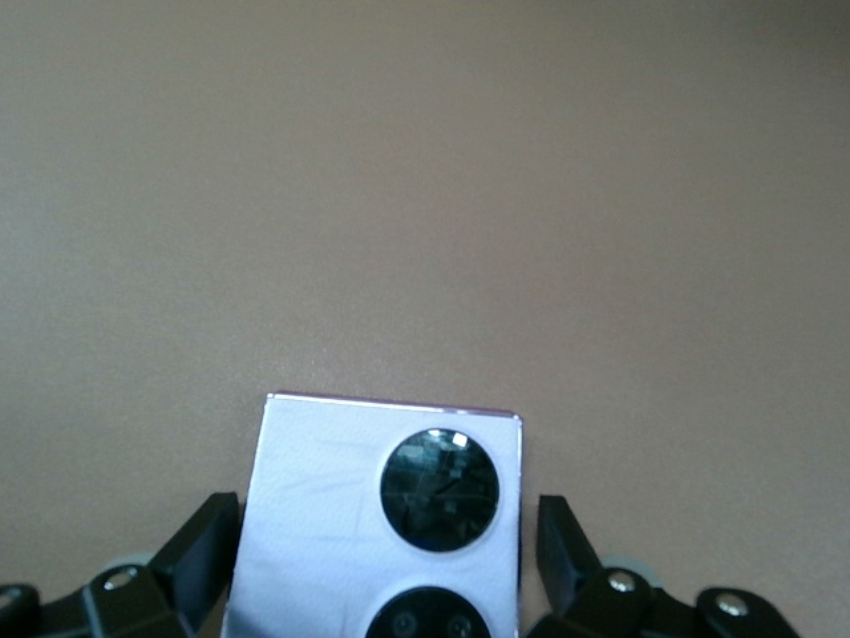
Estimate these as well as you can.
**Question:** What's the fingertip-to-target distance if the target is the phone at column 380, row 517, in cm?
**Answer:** 2.5

